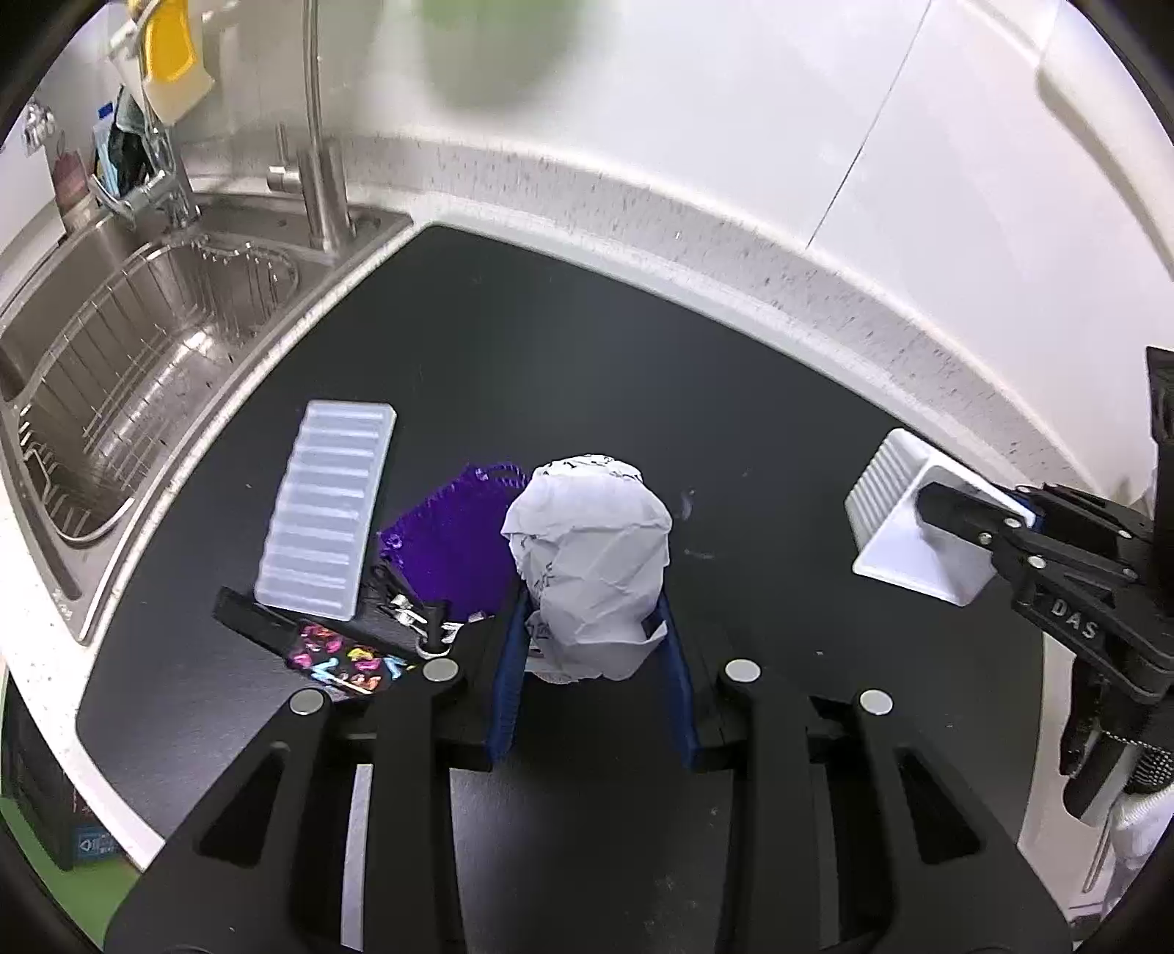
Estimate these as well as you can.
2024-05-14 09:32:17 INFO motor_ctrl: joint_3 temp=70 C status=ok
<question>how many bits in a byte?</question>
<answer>8</answer>
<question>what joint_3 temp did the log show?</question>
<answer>70 C</answer>
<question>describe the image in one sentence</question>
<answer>A black gripper holds a crumpled piece of white paper over a black surface next to a sink, with a purple cloth item and a ribbed translucent tray nearby and a second gripper holding a white container on the right.</answer>
<question>Would you mind estimating how wide the crumpled white paper ball located at <591, 557> is, in cm?</question>
<answer>3.7 cm</answer>
<question>How long is the crumpled white paper ball located at <591, 557> physically, in cm?</question>
<answer>5.7 cm</answer>
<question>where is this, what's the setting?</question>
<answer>kitchen counter by a sink</answer>
<question>For my depth test, please say which of the crumpled white paper ball located at <591, 557> and the translucent ice tray located at <326, 506> is the farther object.</question>
<answer>the translucent ice tray</answer>
